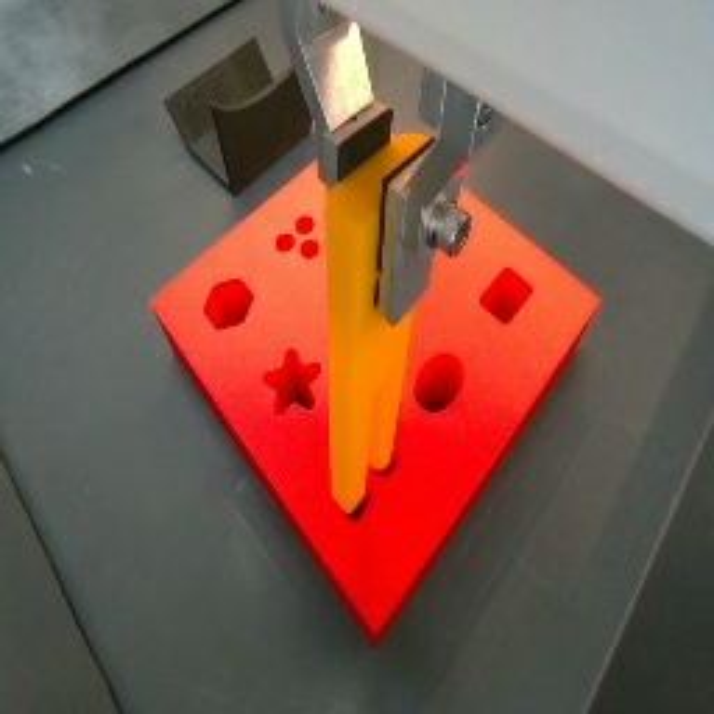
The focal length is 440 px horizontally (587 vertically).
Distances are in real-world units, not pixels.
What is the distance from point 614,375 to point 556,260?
92 millimetres

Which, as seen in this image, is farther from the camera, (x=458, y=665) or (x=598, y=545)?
(x=598, y=545)

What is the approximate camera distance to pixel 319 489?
0.253 meters

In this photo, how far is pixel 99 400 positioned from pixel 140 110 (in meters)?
0.288

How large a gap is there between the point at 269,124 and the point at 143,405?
23.0cm

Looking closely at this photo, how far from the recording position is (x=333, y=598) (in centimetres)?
27.3

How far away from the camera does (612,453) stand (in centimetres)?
30.8

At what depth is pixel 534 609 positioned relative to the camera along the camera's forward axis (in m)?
0.267

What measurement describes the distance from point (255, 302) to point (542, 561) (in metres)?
0.231

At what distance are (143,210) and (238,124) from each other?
0.117 metres

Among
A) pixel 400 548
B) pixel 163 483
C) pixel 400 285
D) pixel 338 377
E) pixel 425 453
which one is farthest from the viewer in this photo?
pixel 163 483

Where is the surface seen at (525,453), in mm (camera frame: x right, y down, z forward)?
(126, 50, 309)

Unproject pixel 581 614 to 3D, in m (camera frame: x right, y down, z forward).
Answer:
(0.142, 0.117, 0.265)

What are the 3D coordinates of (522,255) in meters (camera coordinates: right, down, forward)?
(0.129, -0.058, 0.322)

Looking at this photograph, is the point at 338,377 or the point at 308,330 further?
the point at 308,330

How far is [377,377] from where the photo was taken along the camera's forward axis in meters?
0.176

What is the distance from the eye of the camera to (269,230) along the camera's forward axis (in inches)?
13.35

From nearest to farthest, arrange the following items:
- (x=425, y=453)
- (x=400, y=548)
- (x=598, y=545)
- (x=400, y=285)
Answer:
(x=400, y=285)
(x=400, y=548)
(x=425, y=453)
(x=598, y=545)

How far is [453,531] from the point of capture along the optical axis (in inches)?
10.77

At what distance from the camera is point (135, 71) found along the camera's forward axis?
0.526 meters

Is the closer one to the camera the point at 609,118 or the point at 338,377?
the point at 609,118

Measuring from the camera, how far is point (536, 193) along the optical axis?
418 millimetres

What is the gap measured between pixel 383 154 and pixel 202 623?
240 mm
